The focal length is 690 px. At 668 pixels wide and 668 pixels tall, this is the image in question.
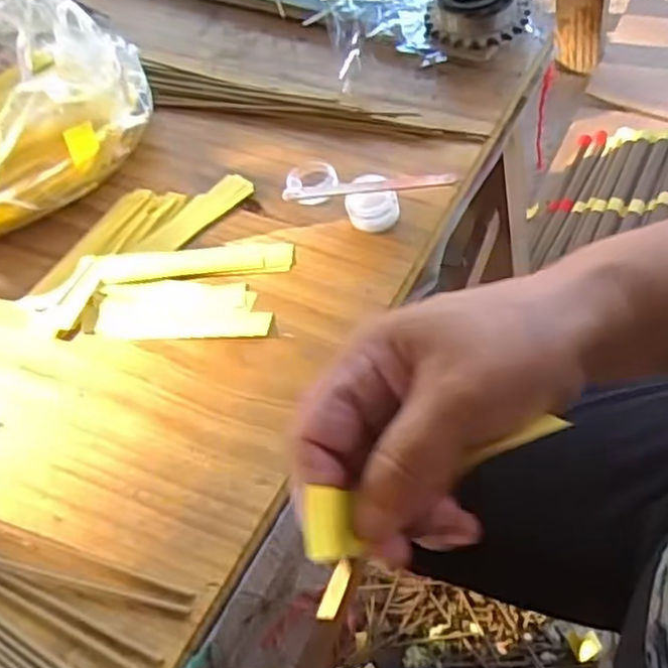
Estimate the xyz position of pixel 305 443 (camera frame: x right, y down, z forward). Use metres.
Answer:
(-0.006, 0.034, 0.225)

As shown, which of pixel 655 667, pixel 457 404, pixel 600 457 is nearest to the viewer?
pixel 457 404

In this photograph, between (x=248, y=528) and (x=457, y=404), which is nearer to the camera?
(x=457, y=404)

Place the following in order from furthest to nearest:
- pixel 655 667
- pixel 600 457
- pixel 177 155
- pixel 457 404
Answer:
pixel 177 155 → pixel 600 457 → pixel 655 667 → pixel 457 404

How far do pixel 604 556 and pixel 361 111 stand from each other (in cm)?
39.0

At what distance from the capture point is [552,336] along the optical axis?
0.708 feet

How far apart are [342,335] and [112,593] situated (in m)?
0.19

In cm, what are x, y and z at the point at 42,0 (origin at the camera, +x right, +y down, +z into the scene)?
(-22.1, -26.6, 61.1)

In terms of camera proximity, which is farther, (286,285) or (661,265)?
(286,285)

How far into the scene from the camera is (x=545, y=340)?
21.4 cm

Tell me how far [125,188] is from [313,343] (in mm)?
226

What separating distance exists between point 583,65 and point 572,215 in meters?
0.35

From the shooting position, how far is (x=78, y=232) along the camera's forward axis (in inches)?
22.67

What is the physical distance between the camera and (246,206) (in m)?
0.55

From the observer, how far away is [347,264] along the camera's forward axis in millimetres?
497

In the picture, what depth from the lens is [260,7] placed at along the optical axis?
2.200ft

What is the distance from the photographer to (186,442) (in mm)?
453

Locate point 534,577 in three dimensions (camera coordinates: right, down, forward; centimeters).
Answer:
(12.8, 15.5, 42.0)

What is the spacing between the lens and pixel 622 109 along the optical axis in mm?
1051

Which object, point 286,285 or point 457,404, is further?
point 286,285

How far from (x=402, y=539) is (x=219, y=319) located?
0.30m

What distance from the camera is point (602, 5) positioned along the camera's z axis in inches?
39.71

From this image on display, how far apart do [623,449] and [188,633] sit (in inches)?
10.22
